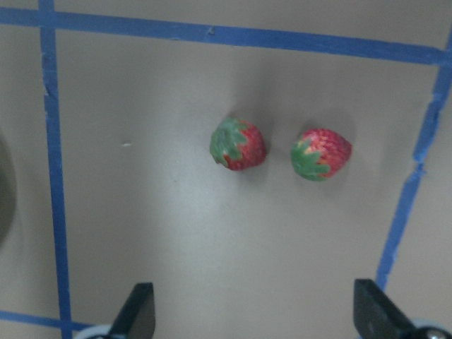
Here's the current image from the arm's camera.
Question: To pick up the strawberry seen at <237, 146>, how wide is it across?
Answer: 1.4 inches.

